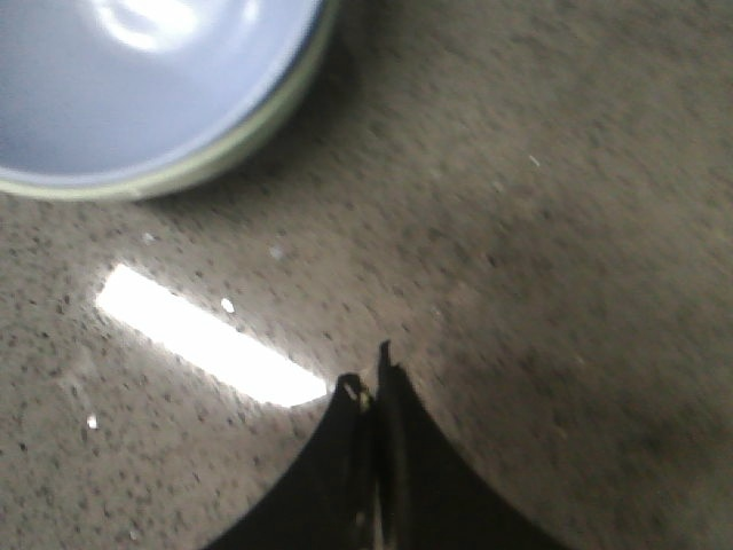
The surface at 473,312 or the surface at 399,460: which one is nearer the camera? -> The surface at 399,460.
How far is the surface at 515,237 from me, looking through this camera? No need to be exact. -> 19 centimetres.
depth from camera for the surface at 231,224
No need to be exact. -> 20 centimetres.
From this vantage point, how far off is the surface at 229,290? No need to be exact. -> 20 centimetres.
